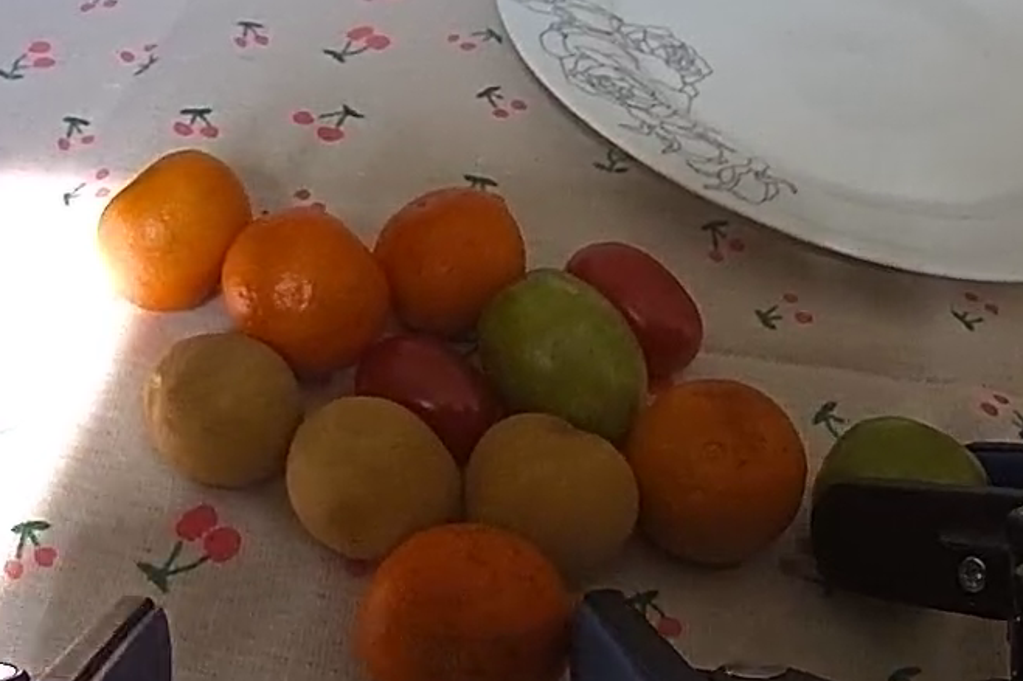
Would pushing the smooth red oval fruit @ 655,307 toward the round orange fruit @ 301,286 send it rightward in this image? no
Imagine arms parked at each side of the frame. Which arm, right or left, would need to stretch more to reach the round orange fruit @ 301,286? right
